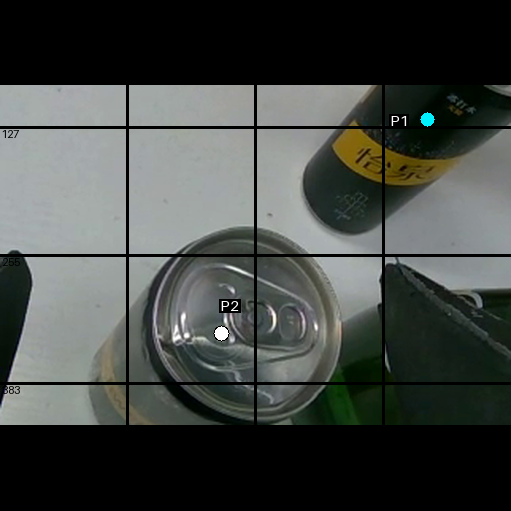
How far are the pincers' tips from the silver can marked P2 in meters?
0.025 m.

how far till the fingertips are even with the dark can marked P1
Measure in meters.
0.118 m.

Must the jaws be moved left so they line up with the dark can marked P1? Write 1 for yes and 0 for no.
0

